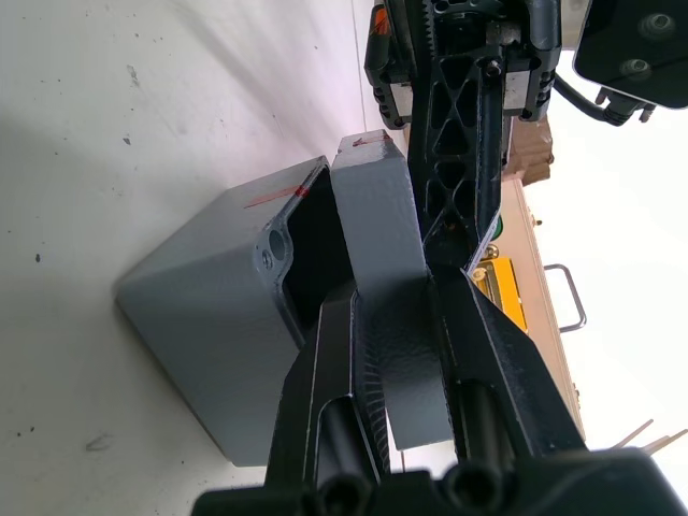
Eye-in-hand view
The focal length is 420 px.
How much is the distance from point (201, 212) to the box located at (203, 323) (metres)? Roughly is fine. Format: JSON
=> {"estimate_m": 0.05}
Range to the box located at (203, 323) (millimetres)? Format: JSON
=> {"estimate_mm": 101}
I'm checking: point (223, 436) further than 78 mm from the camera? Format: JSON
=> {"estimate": true}
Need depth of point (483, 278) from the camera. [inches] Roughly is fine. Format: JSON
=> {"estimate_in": 19}
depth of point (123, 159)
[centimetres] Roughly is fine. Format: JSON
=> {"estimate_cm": 11}
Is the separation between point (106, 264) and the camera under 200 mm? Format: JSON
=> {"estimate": true}
